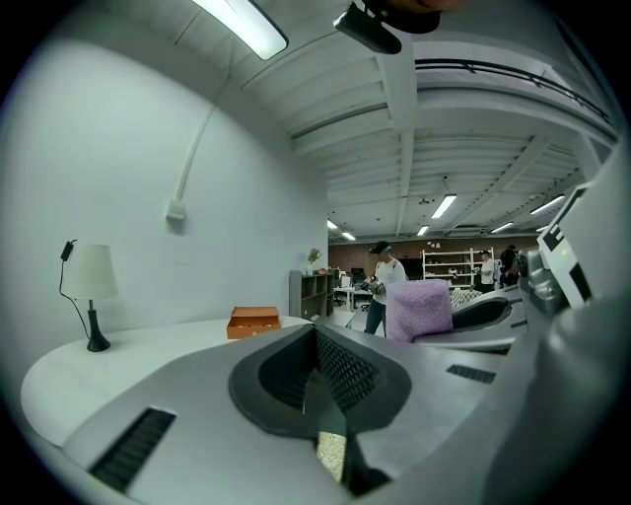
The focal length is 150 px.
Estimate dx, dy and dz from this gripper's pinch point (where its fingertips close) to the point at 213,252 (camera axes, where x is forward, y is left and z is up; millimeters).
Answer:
(689, 608, 54)

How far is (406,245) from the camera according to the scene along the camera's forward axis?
4957 mm

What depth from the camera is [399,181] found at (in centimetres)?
229.9

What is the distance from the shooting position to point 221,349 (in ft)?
0.23

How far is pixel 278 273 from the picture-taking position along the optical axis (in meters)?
1.31

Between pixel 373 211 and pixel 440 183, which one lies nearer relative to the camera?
pixel 440 183

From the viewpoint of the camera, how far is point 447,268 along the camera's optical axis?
434.2 cm

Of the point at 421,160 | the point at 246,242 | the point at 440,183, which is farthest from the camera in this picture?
the point at 440,183

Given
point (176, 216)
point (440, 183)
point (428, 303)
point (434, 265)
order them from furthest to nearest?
point (434, 265)
point (440, 183)
point (176, 216)
point (428, 303)

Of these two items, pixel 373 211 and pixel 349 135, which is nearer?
pixel 349 135

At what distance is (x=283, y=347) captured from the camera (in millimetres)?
77

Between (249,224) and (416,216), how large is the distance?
4.44 m

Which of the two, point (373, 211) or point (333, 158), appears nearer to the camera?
point (333, 158)

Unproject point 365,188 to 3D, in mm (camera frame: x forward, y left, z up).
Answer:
(2693, -1012, 1237)

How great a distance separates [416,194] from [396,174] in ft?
2.95

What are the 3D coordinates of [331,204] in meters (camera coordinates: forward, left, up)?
(3.459, -0.440, 1.140)

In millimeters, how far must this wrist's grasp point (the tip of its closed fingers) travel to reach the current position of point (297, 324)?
790

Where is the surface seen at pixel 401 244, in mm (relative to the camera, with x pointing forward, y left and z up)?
(5024, -3258, 298)

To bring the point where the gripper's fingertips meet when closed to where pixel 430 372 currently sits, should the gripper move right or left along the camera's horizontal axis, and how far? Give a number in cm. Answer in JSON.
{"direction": "right", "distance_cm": 4.3}

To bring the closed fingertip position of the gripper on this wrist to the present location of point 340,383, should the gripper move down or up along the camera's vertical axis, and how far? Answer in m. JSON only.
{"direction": "down", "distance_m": 0.026}

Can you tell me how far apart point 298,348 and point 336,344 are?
2.5 cm

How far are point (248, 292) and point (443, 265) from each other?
6199 mm

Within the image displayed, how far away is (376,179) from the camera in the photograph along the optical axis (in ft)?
7.67

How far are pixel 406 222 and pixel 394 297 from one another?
5.13 meters

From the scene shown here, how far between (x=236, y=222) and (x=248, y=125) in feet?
2.88

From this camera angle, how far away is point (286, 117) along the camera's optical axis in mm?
1276

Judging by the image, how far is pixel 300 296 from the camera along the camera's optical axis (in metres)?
1.38
